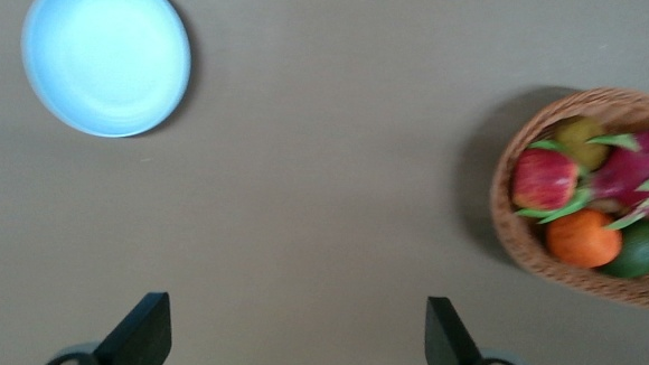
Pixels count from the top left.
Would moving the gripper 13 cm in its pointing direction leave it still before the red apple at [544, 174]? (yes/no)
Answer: yes
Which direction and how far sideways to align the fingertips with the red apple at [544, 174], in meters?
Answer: right: 0.249
